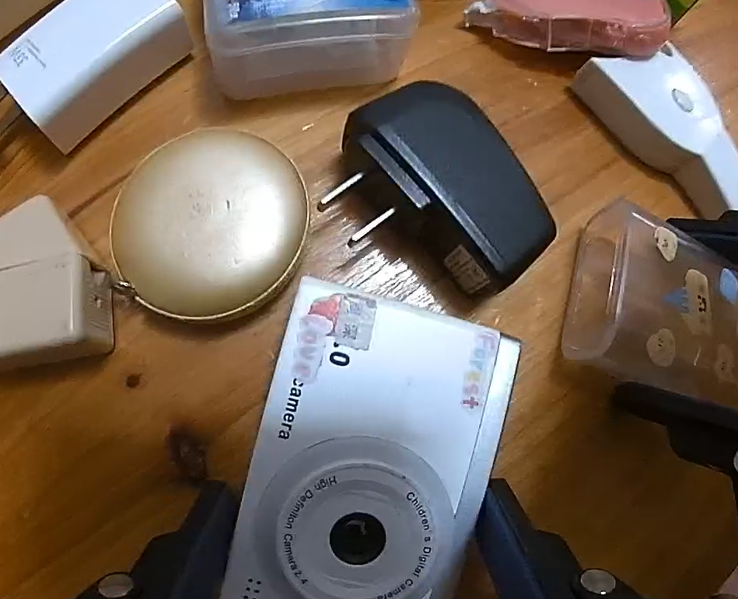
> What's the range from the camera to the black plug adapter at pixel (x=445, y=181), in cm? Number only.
11.1
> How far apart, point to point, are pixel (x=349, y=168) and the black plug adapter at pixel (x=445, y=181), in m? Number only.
0.026
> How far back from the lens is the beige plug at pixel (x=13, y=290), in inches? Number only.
3.7
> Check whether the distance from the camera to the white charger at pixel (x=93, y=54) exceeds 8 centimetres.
Yes.
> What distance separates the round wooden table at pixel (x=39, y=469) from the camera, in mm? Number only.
106
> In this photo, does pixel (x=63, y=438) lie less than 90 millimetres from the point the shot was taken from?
No.
